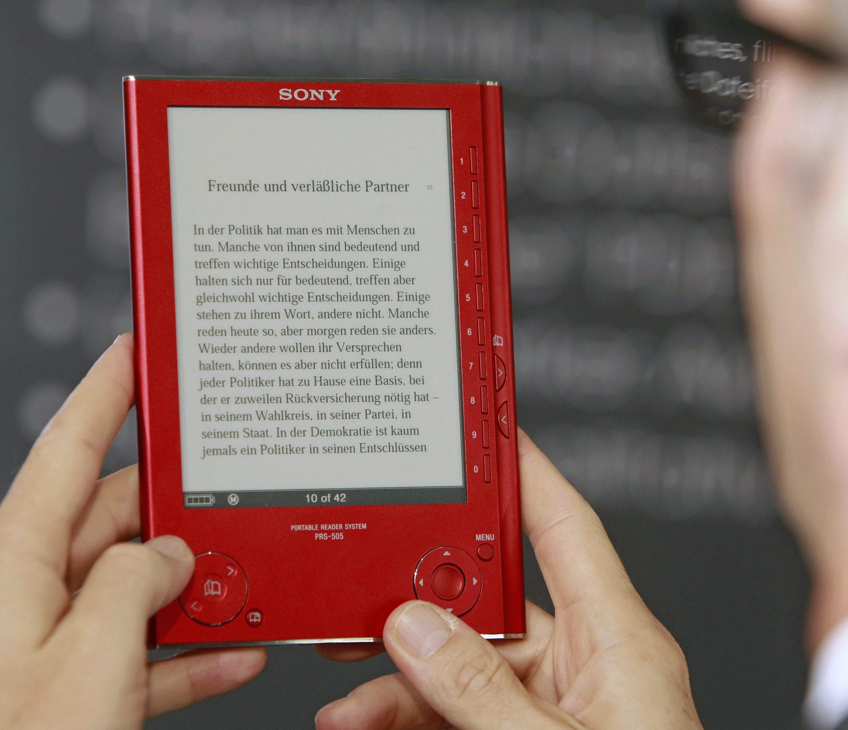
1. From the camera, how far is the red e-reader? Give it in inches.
The camera sees the red e-reader at a depth of 14.5 inches.
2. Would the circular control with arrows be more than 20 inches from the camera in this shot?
no
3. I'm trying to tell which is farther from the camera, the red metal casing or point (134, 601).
From the camera's viewpoint, the farther of the red metal casing and point (134, 601) is the red metal casing.
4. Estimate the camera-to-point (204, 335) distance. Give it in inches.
Point (204, 335) sits 14.4 inches from the camera.
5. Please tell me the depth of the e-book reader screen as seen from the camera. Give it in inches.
Along the camera's viewing axis, the e-book reader screen is 14.5 inches out.
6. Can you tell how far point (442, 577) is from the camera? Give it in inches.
The range from the camera to point (442, 577) is 14.3 inches.
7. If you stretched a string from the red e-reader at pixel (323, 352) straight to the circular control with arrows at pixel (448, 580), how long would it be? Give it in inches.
A string stretched from the red e-reader at pixel (323, 352) to the circular control with arrows at pixel (448, 580) would measure 3.1 inches.
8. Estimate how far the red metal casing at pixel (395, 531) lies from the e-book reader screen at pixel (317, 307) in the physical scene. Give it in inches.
The distance separating the e-book reader screen at pixel (317, 307) and the red metal casing at pixel (395, 531) is roughly 2.9 inches.
